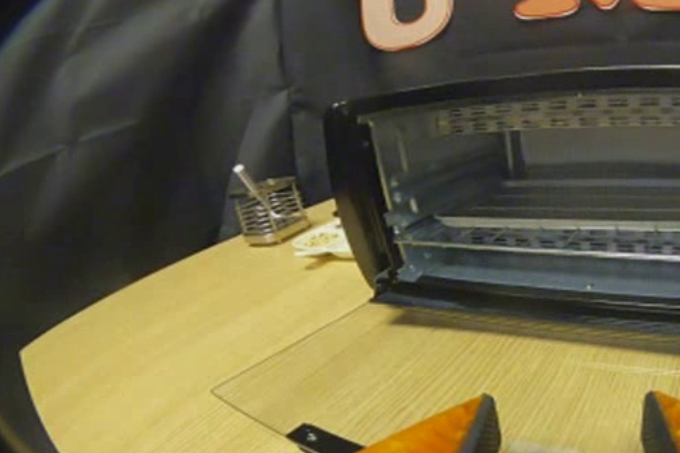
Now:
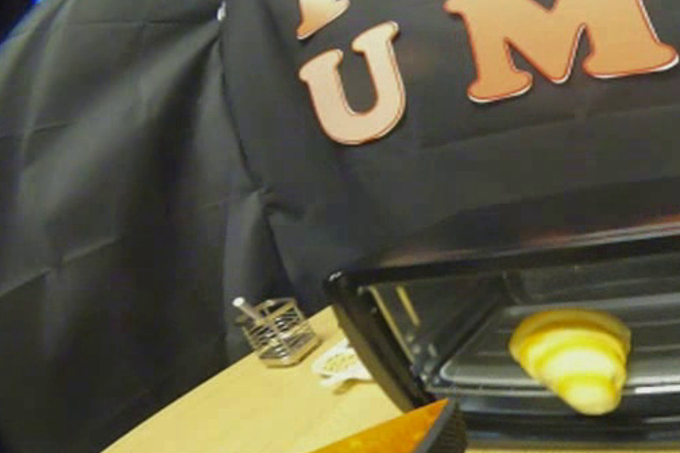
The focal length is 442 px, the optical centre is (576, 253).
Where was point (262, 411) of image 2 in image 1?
[226, 285]
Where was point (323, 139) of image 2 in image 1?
[362, 45]
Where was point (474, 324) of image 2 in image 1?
[463, 187]
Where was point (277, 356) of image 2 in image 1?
[261, 233]
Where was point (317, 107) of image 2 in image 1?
[364, 16]
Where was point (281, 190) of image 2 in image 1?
[310, 91]
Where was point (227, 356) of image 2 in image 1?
[215, 238]
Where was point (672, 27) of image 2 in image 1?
out of view
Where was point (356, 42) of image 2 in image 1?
out of view
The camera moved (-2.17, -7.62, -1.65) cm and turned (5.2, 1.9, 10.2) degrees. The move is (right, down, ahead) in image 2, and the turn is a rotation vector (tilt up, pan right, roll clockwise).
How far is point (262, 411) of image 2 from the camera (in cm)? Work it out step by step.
Same point in image 1: (226, 285)
Lens distortion: too large to triangulate
Estimated depth ~ 40.8 cm
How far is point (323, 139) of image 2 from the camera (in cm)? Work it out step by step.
Same point in image 1: (362, 45)
Lens distortion: too large to triangulate
Estimated depth ~ 84.8 cm
